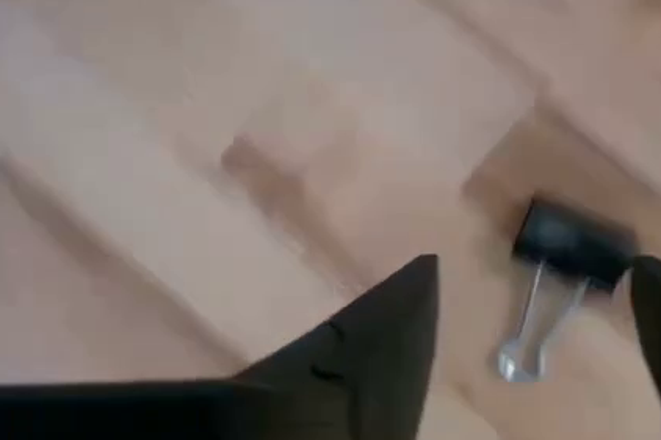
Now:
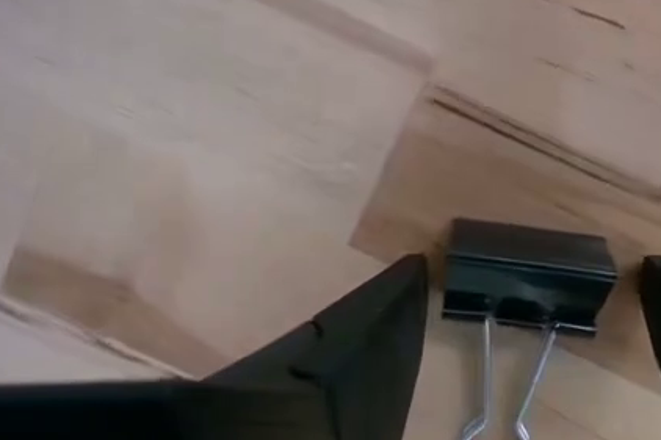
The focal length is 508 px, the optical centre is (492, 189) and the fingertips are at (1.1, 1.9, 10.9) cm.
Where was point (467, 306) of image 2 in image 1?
[528, 254]
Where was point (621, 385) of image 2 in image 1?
[621, 340]
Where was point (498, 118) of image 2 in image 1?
[583, 130]
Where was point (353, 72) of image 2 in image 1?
[492, 78]
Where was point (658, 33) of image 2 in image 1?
out of view
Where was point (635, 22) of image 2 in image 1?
out of view
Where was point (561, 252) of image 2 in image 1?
[600, 234]
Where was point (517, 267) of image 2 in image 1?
[568, 237]
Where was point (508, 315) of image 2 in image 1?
[554, 267]
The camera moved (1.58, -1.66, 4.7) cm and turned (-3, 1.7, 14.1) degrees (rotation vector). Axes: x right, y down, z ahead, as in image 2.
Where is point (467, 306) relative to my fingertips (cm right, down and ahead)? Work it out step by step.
Match in image 1: (528, 254)
Lens distortion: small
Without the rotation = (528, 254) rotated by (3, -1.7, -14.1) degrees = (524, 218)
Shift in y = 218 − 306 = -88 px
Pixels from centre = 218 − 189 = 29 px
Depth = (focal length × move down − pixels from centre × move ahead) ÷ shift = (508 × (-1.66) − 29 × 4.7) ÷ (-88) = (-843.28 − 136.3) ÷ (-88) = -979.58 ÷ (-88) = 11.1 cm
Right of the camera = (x − centre x) × depth ÷ focal length = (467 − 492) × 11.1 ÷ 508 = -0.5 cm
Down from the camera = (y − centre y) × depth ÷ focal length = (306 − 189) × 11.1 ÷ 508 = 2.6 cm
From the fingertips = (right, down, depth) − fingertips = (-0.5, 2.6, 11.1) − (1.1, 1.9, 10.9) = (-1.6, 0.7, 0.2) cm
Is that point where the fingertips would close? yes
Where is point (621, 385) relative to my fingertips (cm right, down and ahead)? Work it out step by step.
Match in image 1: (621, 340)
Lens distortion: small
Without the rotation = (621, 340) rotated by (3, -1.7, -14.1) degrees = (633, 277)
Shift in y = 277 − 385 = -108 px
Pixels from centre = 277 − 189 = 88 px
Depth = (focal length × move down − pixels from centre × move ahead) ÷ shift = (508 × (-1.66) − 88 × 4.7) ÷ (-108) = (-843.28 − 413.6) ÷ (-108) = -1256.88 ÷ (-108) = 11.6 cm
Right of the camera = (x − centre x) × depth ÷ focal length = (621 − 492) × 11.6 ÷ 508 = 2.9 cm
Down from the camera = (y − centre y) × depth ÷ focal length = (385 − 189) × 11.6 ÷ 508 = 4.5 cm
From the fingertips = (right, down, depth) − fingertips = (2.9, 4.5, 11.6) − (1.1, 1.9, 10.9) = (1.8, 2.6, 0.7) cm
Is that point where the fingertips would close? no
